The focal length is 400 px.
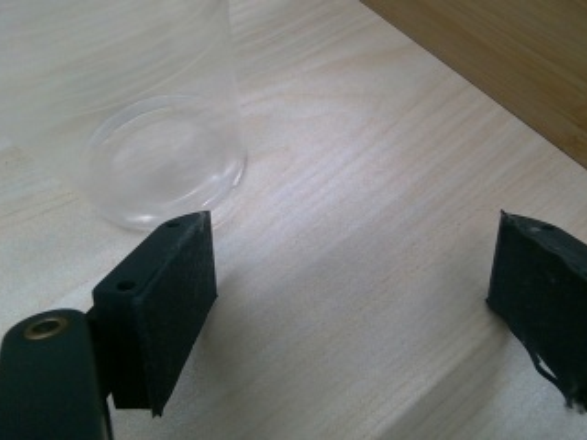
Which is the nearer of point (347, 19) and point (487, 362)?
point (487, 362)

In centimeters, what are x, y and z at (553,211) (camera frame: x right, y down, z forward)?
(7.6, -0.2, 11.0)

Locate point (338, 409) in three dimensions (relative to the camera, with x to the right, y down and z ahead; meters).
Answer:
(0.010, 0.044, 0.091)

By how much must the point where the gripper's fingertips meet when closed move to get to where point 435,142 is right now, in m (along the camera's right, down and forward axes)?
(0.028, -0.033, 0.013)

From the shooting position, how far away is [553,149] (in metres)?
0.121

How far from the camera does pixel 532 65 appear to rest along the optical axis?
114 millimetres

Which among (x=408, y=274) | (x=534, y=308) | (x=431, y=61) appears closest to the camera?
(x=534, y=308)

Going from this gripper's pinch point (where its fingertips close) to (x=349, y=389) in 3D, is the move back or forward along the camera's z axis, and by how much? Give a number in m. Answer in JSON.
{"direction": "back", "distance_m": 0.020}

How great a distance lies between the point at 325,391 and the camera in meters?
0.093

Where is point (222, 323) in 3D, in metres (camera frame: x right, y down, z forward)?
(-0.018, 0.026, 0.102)

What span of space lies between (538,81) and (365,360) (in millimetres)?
97

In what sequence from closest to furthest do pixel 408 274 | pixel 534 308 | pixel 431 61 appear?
pixel 534 308 < pixel 408 274 < pixel 431 61

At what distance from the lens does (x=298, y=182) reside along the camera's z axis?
12.2 centimetres

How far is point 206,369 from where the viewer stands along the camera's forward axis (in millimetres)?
97

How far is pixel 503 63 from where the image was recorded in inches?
4.79

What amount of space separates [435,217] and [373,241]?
0.065ft

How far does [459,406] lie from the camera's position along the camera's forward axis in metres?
0.089

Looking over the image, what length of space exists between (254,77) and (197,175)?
0.171ft

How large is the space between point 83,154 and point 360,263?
0.250ft

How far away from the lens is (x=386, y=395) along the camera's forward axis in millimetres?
91

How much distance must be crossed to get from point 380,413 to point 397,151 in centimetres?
7.6

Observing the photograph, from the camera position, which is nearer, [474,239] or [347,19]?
[474,239]

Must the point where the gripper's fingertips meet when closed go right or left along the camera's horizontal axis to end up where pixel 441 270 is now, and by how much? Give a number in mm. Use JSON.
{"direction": "right", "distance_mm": 22}

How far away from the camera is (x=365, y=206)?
0.116 m

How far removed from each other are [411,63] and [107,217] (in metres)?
0.114

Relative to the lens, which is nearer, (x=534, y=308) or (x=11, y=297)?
(x=534, y=308)

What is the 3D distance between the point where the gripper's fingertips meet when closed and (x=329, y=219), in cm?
1.1
